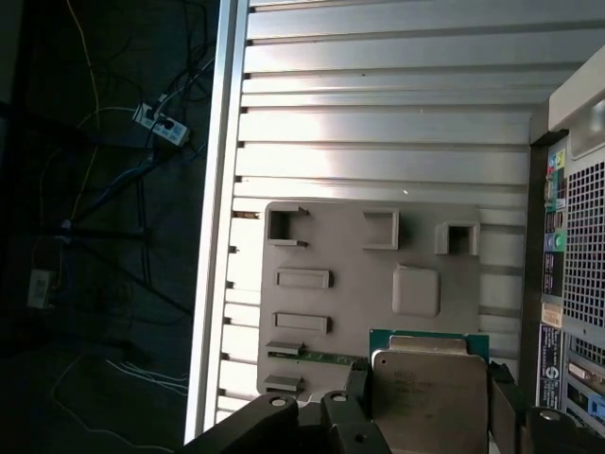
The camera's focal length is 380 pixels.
What distance separates the spot at pixel [466, 165] from the camera? Roughly is fine. Use a full sentence.
The camera sees the spot at pixel [466, 165] at a depth of 0.3m.
From the camera, how far is the spot at pixel [36, 379]? Roughly is fine. Tell me briefly.
The spot at pixel [36, 379] is at a depth of 1.4m.
depth from camera for the spot at pixel [581, 432]
Roughly is fine. Use a full sentence.
Seen from the camera, the spot at pixel [581, 432] lies at a depth of 0.1m.
distance from camera to the spot at pixel [423, 203]? Roughly is fine. Use a full sentence.
The distance between the lens and the spot at pixel [423, 203] is 0.3m.
distance from camera to the spot at pixel [172, 393]? Roughly is fine. Use a full sentence.
The z-distance from the camera to the spot at pixel [172, 393] is 1.2m.
How far do you reckon the spot at pixel [111, 339] is from the spot at pixel [423, 203]? Roughly is fine. Use a full sentence.
As the crow flies, the spot at pixel [111, 339] to the spot at pixel [423, 203] is 1.3m.
Does the spot at pixel [111, 339] sit beyond the 2.3m mark from the camera?
No.
Between the spot at pixel [36, 379] and the spot at pixel [187, 258], how far is it? Roughly is fine. Use a full sentence.
A string stretched from the spot at pixel [187, 258] to the spot at pixel [36, 379] would measure 0.8m.
